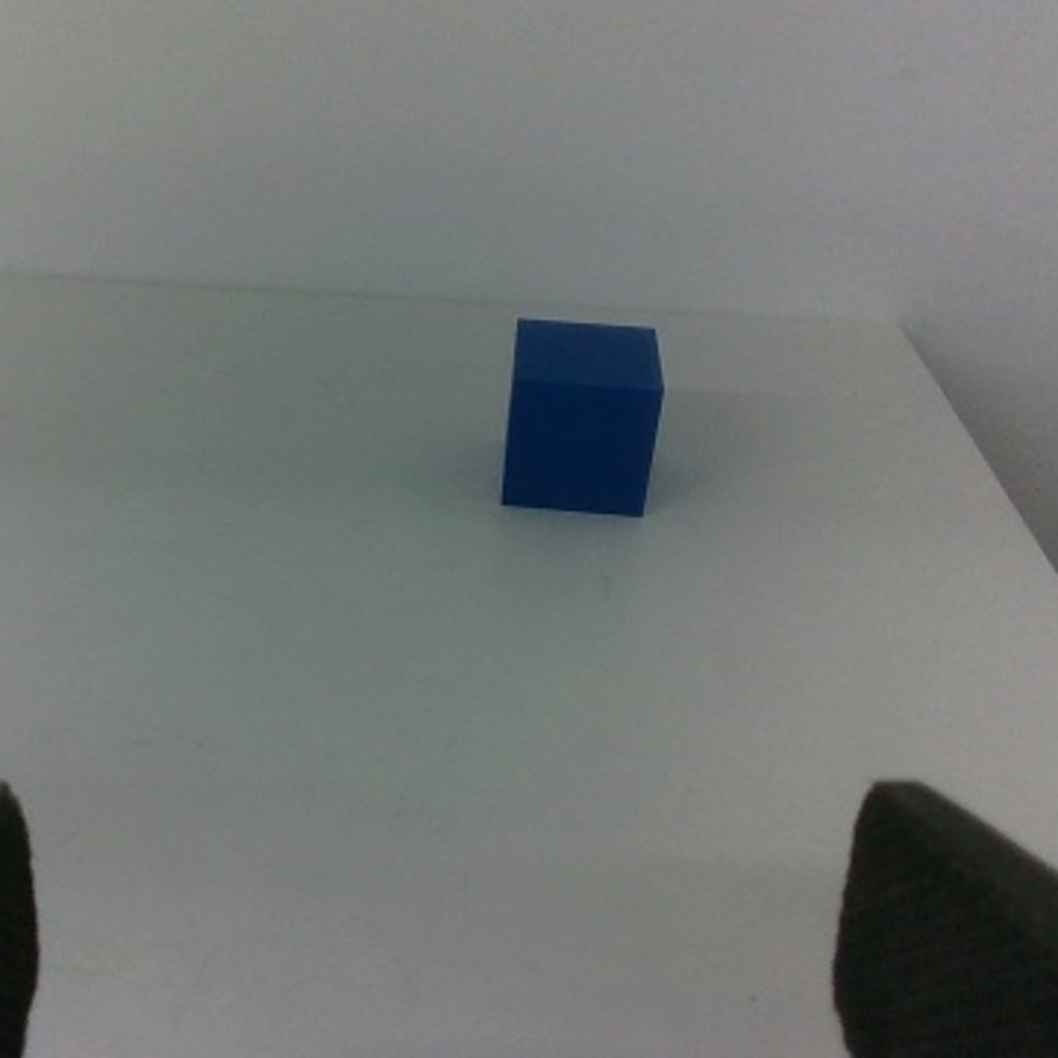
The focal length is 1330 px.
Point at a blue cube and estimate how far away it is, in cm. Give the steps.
Location: (586, 368)
Opposite edges: (576, 508), (593, 324)
Span in the image = sqrt((593 - 576)^2 + (508 - 324)^2) = 185 px
True span: about 6.6 cm
Distance = focal length * true span / span in the image = 1330 * 6.6 / 185 = 47.4 cm
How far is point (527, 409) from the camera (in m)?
0.45
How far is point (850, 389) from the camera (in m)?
0.58
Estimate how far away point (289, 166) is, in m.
0.62
